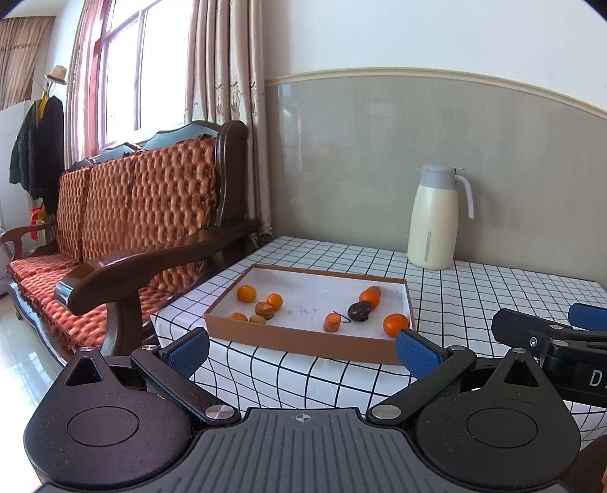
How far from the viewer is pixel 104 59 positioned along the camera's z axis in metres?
1.256

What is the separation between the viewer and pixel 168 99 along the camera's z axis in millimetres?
1147

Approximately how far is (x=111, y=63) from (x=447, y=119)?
2.094 m

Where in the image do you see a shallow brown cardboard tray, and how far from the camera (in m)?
(300,339), 0.408 m

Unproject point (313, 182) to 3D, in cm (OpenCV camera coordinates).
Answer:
(3.2, -26.2, 91.3)

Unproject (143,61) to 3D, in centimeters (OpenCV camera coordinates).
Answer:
(-92.5, -116.4, 113.7)

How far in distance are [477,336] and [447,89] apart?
0.680 metres

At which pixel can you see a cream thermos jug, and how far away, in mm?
(436,218), 657 mm

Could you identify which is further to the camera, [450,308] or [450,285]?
[450,285]

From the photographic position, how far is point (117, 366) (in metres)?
0.077

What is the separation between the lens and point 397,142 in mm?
760

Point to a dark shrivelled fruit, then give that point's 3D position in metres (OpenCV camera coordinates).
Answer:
(359,311), at (0.099, 0.087, 0.491)

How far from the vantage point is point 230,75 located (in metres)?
0.818

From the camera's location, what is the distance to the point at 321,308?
541mm

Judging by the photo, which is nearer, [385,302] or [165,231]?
[385,302]

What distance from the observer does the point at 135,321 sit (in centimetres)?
54.7

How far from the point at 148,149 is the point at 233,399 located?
1.034 metres

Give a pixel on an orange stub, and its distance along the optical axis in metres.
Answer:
(332, 322), 0.462 metres

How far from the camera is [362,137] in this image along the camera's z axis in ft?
2.620

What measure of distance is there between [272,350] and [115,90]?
1.969m

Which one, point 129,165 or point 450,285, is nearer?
point 450,285
